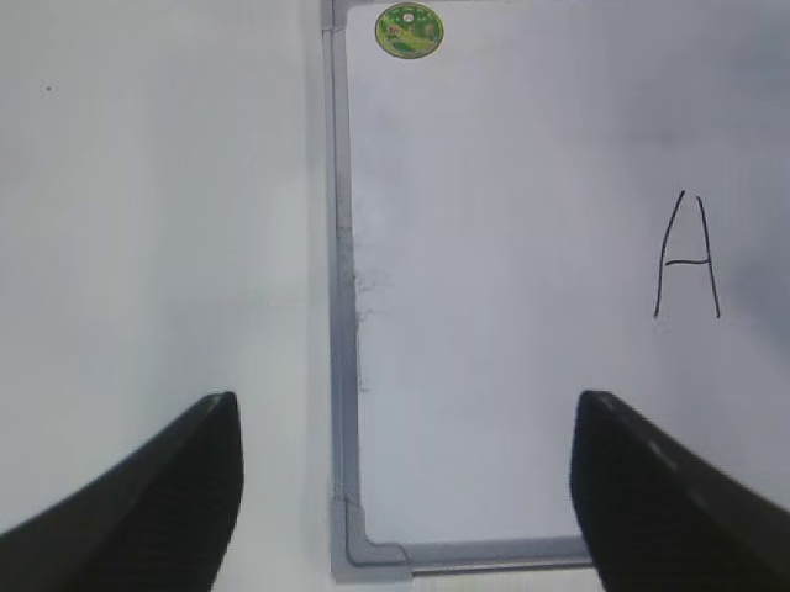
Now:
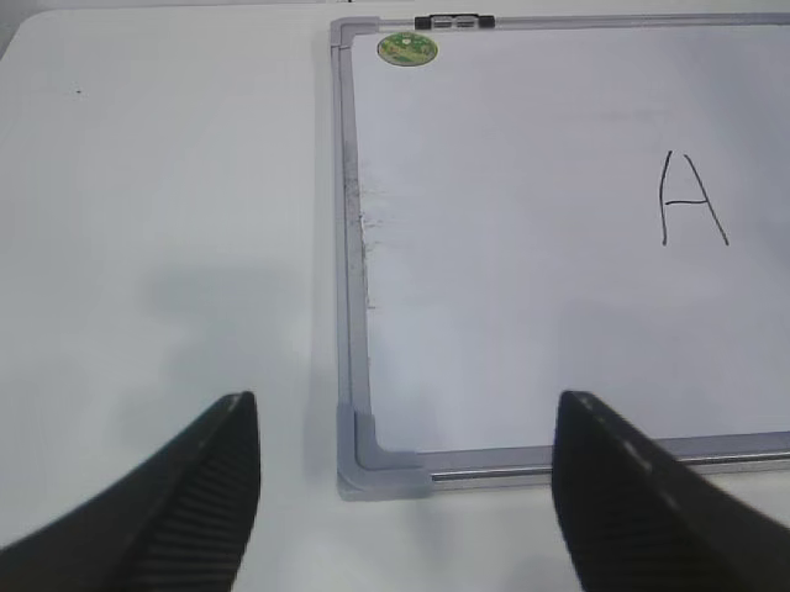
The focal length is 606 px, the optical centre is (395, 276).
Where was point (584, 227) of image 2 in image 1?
[578, 293]
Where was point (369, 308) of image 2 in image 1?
[361, 391]
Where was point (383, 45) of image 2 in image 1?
[381, 23]
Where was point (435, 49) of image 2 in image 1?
[440, 31]
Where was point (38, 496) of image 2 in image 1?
hidden
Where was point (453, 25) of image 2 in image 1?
out of view
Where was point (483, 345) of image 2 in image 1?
[467, 433]
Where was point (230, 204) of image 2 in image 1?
[222, 257]
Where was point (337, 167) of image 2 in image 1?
[330, 208]
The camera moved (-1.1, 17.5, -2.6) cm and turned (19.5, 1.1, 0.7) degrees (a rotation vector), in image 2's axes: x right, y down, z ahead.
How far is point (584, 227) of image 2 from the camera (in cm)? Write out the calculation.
Same point in image 1: (578, 293)
Lens distortion: small
Without the rotation = (578, 293) rotated by (-19.5, -1.1, -0.7) degrees = (579, 507)
Disparity in y = 507 − 227 = 280 px
Pixels from centre = 507 − 276 = 231 px
Depth = (focal length × move down − pixels from centre × move ahead) / disparity = (606 × 17.5 − 231 × (-2.6)) / 280 = (10605 − (-600.6)) / 280 = 11205.6 / 280 = 40.0 cm
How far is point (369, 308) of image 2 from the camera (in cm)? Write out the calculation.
Same point in image 1: (361, 391)
Lens distortion: small
Without the rotation = (361, 391) rotated by (-19.5, -1.1, -0.7) degrees = (347, 630)
Disparity in y = 630 − 308 = 322 px
Pixels from centre = 630 − 276 = 354 px
Depth = (focal length × move down − pixels from centre × move ahead) / disparity = (606 × 17.5 − 354 × (-2.6)) / 322 = (10605 − (-920.4)) / 322 = 11525.4 / 322 = 35.8 cm
